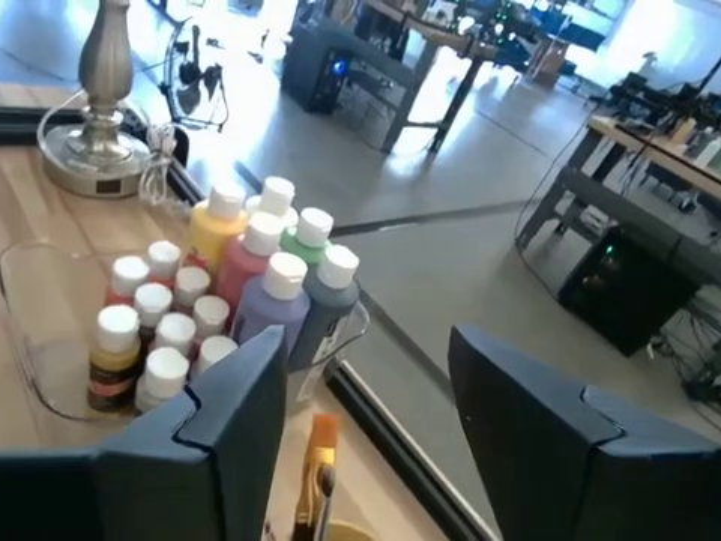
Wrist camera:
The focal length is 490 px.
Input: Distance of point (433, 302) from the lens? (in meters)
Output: About 2.25 meters.
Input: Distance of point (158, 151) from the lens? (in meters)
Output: About 0.62 meters.
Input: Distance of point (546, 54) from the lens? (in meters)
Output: About 5.01 meters.
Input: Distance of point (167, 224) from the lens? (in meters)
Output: About 0.59 meters.
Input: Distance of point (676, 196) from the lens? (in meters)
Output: About 3.93 meters.
